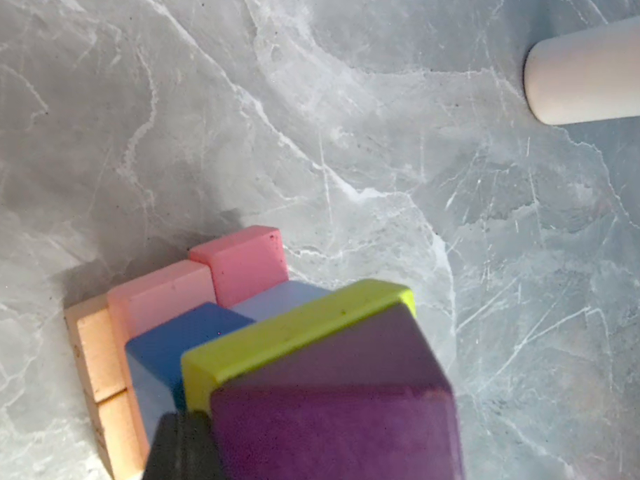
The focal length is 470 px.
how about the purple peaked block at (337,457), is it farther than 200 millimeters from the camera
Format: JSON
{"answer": false}
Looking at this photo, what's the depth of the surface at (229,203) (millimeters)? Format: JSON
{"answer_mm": 180}
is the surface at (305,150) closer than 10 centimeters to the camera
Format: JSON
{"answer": false}
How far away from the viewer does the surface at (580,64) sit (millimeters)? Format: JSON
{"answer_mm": 307}
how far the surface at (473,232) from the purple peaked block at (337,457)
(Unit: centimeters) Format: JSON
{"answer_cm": 22.3}
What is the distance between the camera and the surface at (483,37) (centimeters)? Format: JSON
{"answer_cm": 29.6}
